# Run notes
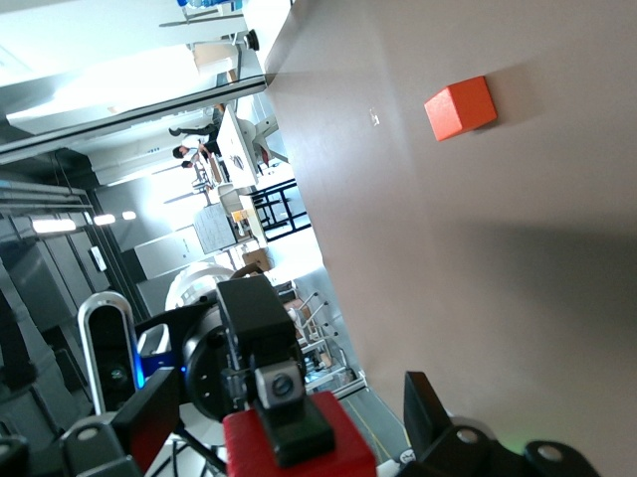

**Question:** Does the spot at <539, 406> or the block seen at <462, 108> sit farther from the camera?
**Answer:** The spot at <539, 406>

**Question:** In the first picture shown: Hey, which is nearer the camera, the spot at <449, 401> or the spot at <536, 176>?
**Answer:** The spot at <536, 176>

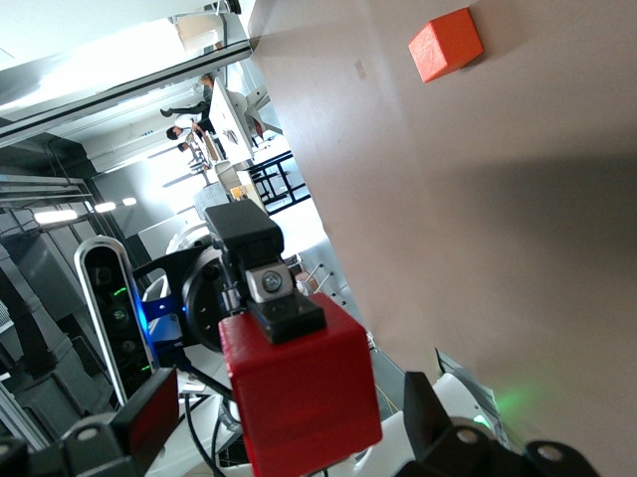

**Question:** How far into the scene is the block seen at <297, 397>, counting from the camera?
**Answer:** 138 millimetres

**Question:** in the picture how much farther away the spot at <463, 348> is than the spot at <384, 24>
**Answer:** 235 millimetres

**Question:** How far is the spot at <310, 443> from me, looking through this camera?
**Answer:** 142 millimetres

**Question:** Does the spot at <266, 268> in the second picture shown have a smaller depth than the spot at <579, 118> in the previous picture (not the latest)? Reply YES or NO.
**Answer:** YES

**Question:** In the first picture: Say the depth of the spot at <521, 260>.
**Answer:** 462 millimetres

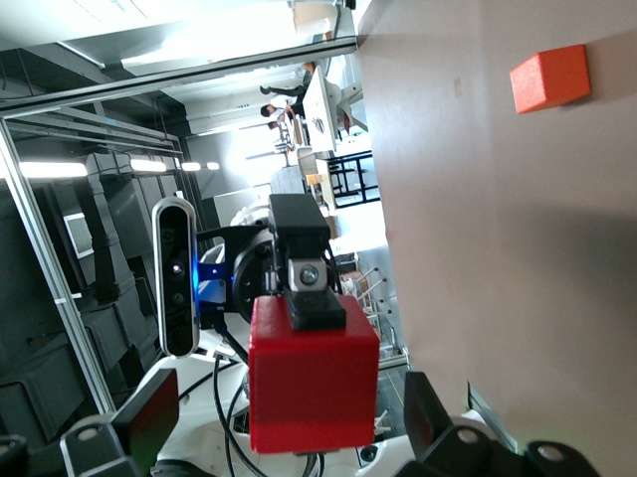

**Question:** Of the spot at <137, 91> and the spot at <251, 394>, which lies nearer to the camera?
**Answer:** The spot at <251, 394>

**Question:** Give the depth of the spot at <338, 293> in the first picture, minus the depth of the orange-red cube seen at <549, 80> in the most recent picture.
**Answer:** 989 millimetres

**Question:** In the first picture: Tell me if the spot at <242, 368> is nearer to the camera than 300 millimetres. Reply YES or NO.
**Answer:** YES

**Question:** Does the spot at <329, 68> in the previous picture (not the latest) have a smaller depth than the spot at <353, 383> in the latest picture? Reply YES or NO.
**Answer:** NO

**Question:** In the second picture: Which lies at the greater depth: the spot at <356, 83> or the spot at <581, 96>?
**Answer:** The spot at <356, 83>

